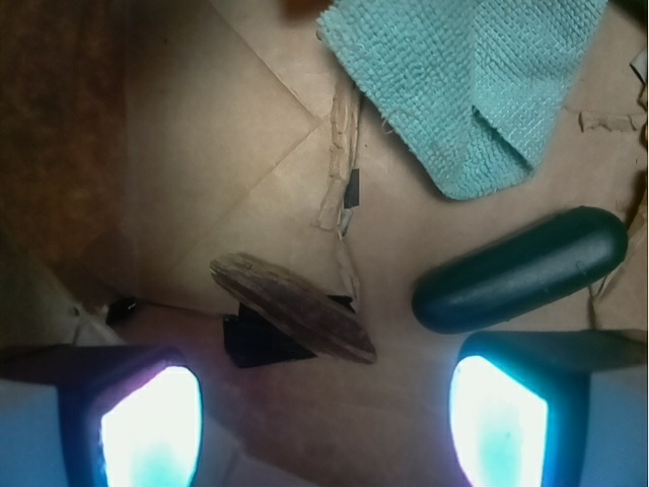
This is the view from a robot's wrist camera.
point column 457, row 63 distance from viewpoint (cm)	8.9
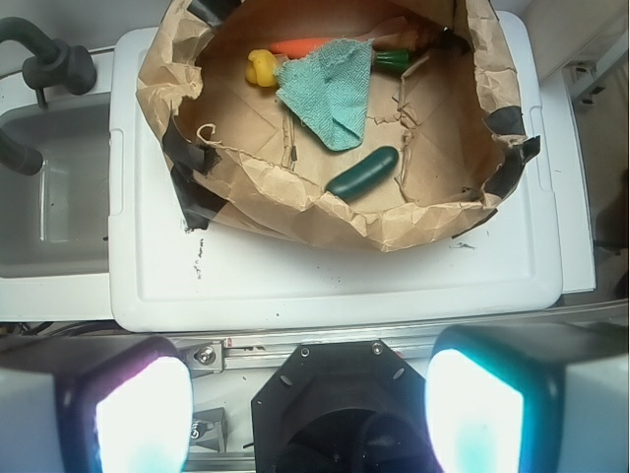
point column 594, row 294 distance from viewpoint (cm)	27.4
